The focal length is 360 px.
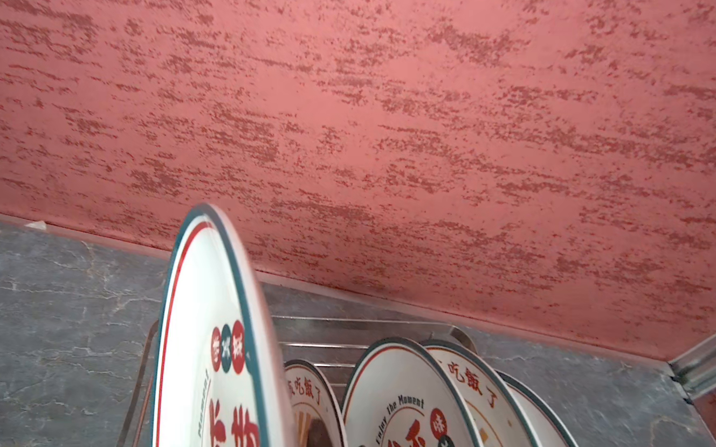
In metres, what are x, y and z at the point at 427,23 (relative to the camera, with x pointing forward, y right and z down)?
(0.329, 0.054, -0.157)

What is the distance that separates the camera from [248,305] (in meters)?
0.08

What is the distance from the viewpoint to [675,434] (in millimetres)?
501

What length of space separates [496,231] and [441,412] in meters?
0.27

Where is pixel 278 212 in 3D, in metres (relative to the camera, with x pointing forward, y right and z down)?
(0.458, -0.105, -0.013)

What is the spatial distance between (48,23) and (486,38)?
1.366 ft

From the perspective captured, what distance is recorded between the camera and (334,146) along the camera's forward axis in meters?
0.40

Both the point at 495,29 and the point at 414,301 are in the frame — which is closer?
the point at 495,29

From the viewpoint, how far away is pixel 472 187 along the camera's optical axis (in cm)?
43.0

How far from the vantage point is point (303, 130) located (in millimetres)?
387

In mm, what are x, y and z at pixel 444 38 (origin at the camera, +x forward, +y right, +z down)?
(336, 69, -148)

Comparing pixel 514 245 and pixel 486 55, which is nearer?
pixel 486 55

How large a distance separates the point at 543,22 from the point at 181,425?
1.256 feet

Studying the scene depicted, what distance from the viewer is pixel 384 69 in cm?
35.1

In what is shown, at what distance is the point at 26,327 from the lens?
1.176ft

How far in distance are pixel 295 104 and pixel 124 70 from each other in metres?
0.18

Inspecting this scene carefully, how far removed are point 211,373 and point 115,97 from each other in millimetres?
346

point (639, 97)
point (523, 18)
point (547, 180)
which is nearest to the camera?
point (523, 18)

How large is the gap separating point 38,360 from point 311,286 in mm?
339

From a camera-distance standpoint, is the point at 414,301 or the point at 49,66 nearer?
the point at 49,66

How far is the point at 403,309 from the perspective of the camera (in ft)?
1.76

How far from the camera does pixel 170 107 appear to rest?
372 mm

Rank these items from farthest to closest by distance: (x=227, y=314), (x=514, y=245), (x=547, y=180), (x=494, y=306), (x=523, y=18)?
(x=494, y=306), (x=514, y=245), (x=547, y=180), (x=523, y=18), (x=227, y=314)
